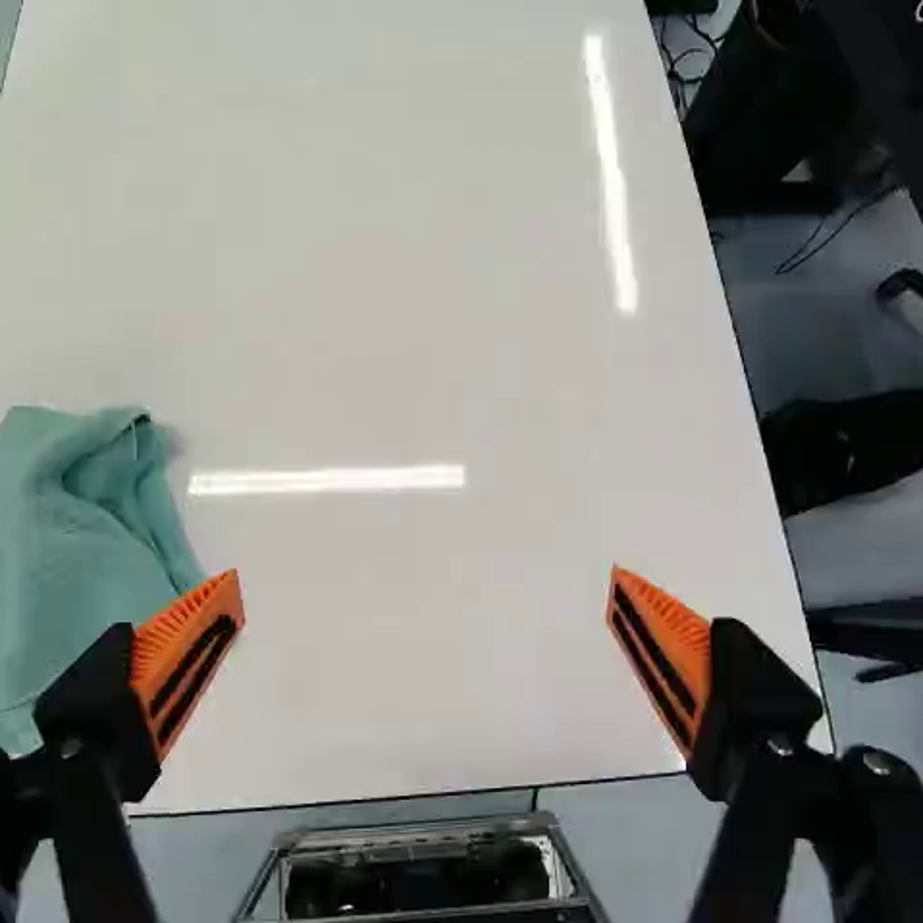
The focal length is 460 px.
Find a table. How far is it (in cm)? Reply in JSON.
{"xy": [363, 290], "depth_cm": 35.8}
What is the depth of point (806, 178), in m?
1.236
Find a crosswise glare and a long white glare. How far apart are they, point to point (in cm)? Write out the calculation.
Crosswise glare: pixel (328, 480), depth ≈ 32.1 cm
Long white glare: pixel (615, 182), depth ≈ 37.4 cm
Gap across the image ≈ 33.2 cm
Depth gap = 37.4 - 32.1 = 5.3 cm
Straight-line distance = √(gap across the image² + depth gap²) = √(33.2² + 5.3²) = 33.6 cm
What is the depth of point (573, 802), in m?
0.960
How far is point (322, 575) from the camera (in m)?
0.303
